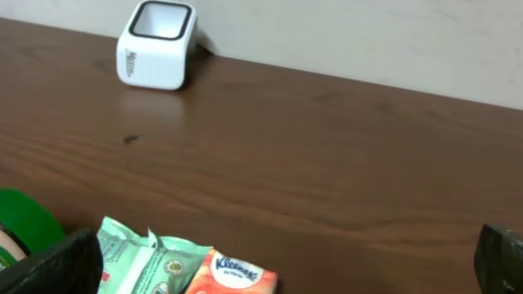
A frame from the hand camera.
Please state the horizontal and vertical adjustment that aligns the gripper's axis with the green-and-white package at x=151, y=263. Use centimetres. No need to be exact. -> The gripper should go 8cm to the left and 11cm down.
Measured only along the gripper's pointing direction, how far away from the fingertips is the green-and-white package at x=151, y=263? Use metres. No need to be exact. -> Around 0.10m to go.
